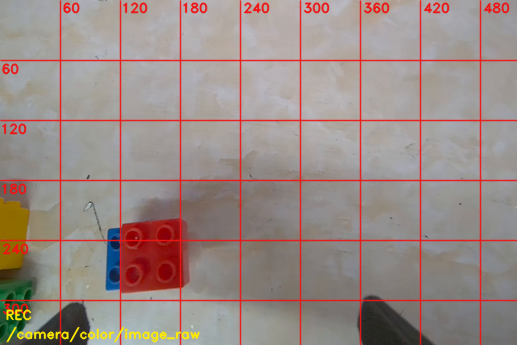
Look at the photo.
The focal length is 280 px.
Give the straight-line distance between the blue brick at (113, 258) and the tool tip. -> Approx. 3.6 inches.
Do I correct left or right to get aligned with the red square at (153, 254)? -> Left.
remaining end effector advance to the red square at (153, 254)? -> Approx. 1.8 inches.
